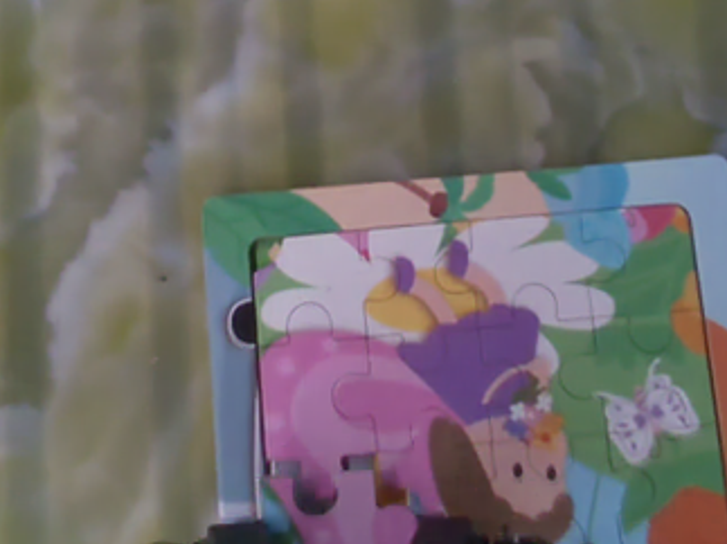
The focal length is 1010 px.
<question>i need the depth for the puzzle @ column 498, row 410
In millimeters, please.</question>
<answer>Looks like 272 millimeters.</answer>
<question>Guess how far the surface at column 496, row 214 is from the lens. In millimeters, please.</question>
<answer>I'd say 278 millimeters.</answer>
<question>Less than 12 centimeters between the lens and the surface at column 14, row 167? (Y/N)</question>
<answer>N</answer>
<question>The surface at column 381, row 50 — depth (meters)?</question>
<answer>Somewhere near 0.289 meters.</answer>
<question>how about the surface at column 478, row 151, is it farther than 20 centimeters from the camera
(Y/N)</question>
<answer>Y</answer>
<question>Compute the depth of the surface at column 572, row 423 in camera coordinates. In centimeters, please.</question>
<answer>I'd estimate 27.2 centimeters.</answer>
